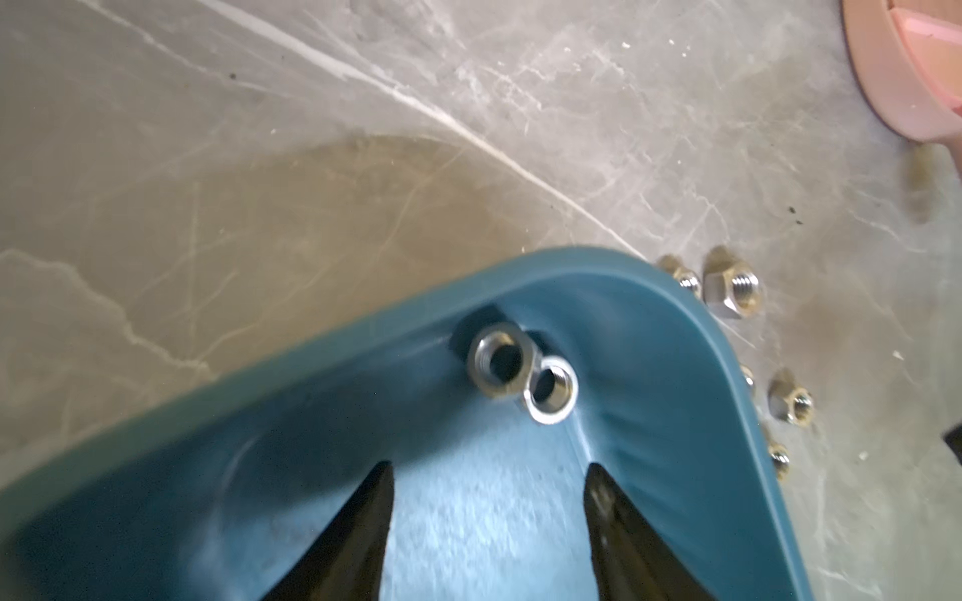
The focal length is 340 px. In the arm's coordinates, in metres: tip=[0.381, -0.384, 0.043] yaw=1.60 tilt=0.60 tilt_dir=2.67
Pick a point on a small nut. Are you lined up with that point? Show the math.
Small nut: pixel (789, 399)
Where the gripper would land if it went straight down: (456, 440)
Error right in the picture ≈ 0.173 m
Error up in the picture ≈ 0.002 m
Picture right, in the arm's axes = (cos(yaw), sin(yaw)) = (cos(1.60), sin(1.60)) = (-0.029, 1.000)
Picture up, in the arm's axes = (-sin(yaw), cos(yaw)) = (-1.000, -0.029)
Move = error right * picture right + error up * picture up = 0.173 * (-0.029, 1.000) + 0.002 * (-1.000, -0.029) = (-0.007, 0.173) m
Target = tip + move = (0.381, -0.384) + (-0.007, 0.173) = (0.374, -0.211) m
Length of the move = sqrt((-0.007)^2 + 0.173^2) = 0.173 m
Lined up (within 0.02 m)? 0.173 >= 0.02, so no
